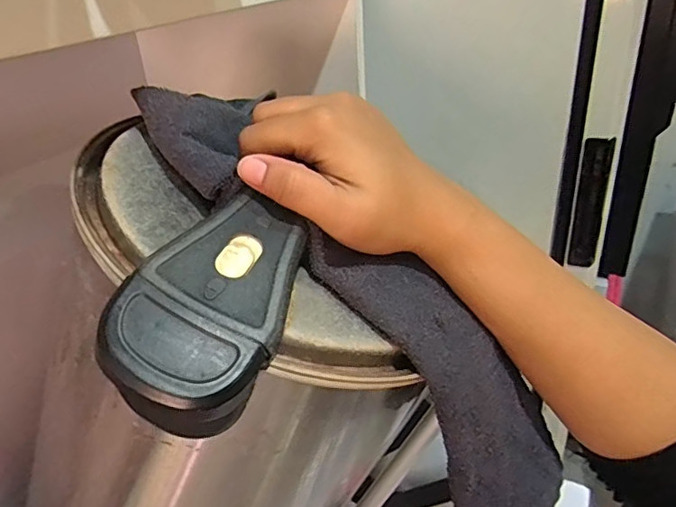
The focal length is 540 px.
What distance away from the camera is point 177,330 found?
218 mm

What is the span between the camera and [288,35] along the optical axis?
574mm

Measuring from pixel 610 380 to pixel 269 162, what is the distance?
0.699 ft

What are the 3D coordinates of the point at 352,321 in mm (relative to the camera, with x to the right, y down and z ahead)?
(7, 33, 265)

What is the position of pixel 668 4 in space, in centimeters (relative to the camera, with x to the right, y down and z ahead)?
(65.7, -49.6, 107.5)

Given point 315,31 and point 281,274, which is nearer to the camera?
point 281,274

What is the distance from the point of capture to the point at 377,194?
0.858 ft

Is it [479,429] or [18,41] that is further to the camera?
[479,429]

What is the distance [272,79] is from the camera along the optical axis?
2.026 ft

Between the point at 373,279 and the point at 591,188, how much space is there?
1.669ft

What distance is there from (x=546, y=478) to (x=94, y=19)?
0.35 metres

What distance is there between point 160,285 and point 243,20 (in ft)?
1.49

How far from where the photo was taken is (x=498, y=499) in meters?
0.30

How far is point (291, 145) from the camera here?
0.901ft

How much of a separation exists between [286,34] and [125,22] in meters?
0.32

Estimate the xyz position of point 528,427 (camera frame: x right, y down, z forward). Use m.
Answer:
(0.114, 0.104, 0.328)

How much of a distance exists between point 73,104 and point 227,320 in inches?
21.00

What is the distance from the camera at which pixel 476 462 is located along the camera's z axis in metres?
0.29

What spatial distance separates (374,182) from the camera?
26.5cm

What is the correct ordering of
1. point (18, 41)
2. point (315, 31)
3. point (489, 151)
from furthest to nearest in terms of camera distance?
point (489, 151)
point (315, 31)
point (18, 41)

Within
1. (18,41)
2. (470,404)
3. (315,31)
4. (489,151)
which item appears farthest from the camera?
(489,151)

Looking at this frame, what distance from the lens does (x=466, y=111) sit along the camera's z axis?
0.77 metres

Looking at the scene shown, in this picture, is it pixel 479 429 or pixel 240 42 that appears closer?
pixel 479 429
